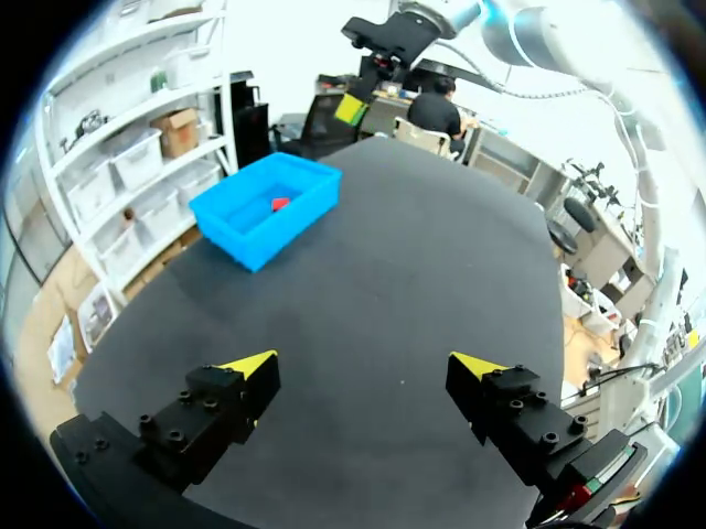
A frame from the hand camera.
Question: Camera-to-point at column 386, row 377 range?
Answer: Looks like 246 mm.

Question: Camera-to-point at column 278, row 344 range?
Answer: Looks like 250 mm.

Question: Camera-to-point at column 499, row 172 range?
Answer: Looks like 2240 mm.

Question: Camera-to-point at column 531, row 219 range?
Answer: Looks like 569 mm.

